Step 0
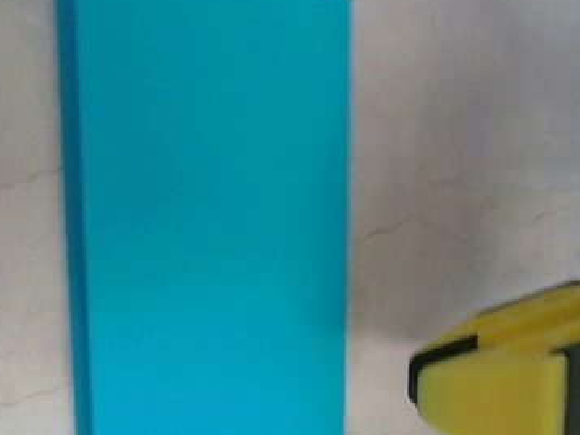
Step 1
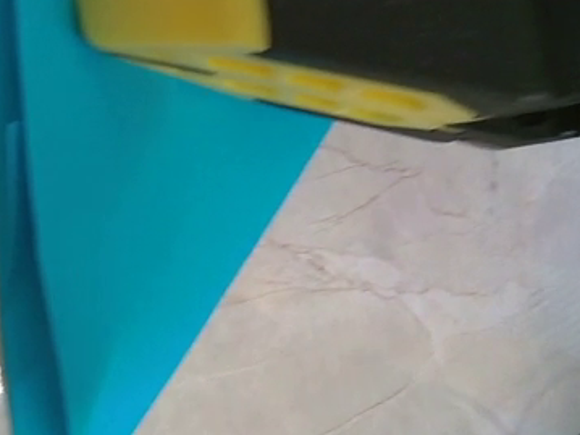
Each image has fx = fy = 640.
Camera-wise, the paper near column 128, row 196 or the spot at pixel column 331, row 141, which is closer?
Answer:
the paper near column 128, row 196
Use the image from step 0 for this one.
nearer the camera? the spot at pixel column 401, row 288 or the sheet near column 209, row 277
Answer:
the sheet near column 209, row 277
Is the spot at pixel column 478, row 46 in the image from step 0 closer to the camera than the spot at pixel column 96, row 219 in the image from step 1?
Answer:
no
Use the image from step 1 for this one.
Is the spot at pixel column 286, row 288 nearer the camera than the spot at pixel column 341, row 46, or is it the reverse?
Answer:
the spot at pixel column 341, row 46
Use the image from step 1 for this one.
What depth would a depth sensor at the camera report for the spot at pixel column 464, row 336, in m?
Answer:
0.236 m
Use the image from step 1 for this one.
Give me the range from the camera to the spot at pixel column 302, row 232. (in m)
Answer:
0.161 m
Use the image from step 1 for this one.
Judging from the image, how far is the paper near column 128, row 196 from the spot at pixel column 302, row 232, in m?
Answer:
0.055 m
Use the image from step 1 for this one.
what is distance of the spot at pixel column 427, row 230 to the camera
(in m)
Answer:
0.206 m
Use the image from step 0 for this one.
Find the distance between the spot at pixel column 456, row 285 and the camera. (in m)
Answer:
0.266 m
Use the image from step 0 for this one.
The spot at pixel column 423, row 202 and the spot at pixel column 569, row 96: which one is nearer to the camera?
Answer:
the spot at pixel column 423, row 202
